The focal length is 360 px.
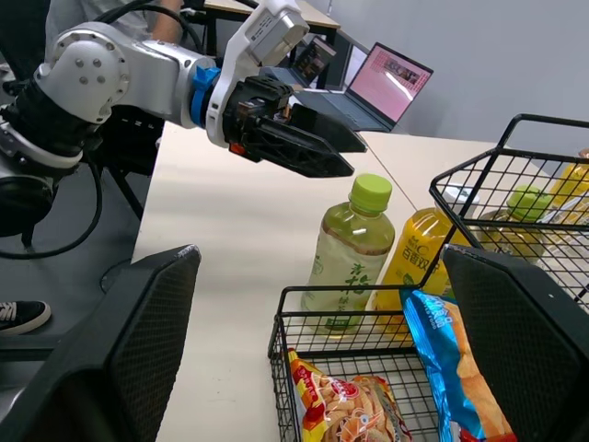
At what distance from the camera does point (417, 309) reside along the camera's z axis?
289 mm

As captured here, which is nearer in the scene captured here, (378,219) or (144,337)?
(144,337)

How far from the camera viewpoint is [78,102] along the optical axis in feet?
0.89

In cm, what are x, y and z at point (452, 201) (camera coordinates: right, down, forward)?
(13.2, -1.9, 30.2)

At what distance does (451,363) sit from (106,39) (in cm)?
34.0

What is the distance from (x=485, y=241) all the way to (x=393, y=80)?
929 mm

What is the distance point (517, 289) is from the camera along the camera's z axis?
71 millimetres

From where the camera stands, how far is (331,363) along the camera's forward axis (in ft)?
1.13

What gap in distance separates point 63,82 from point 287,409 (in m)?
0.30

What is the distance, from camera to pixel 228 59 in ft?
0.89

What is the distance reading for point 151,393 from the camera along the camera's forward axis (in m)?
0.07

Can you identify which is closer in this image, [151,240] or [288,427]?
[288,427]

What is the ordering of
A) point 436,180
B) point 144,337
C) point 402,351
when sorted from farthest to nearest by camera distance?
point 402,351 → point 436,180 → point 144,337

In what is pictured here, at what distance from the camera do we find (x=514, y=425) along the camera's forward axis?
72 mm

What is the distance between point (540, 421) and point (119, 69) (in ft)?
1.03

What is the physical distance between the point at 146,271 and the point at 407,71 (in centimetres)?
117.1

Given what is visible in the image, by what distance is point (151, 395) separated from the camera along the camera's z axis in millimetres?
69

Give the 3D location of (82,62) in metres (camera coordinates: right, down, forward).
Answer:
(-0.155, -0.117, 0.258)

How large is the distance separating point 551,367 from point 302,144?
0.23 meters

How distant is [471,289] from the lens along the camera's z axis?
0.09 meters

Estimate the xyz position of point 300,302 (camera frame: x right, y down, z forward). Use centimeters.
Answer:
(0.6, 8.7, 39.7)

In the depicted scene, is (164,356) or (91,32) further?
(91,32)

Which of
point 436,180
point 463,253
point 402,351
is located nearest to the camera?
point 463,253
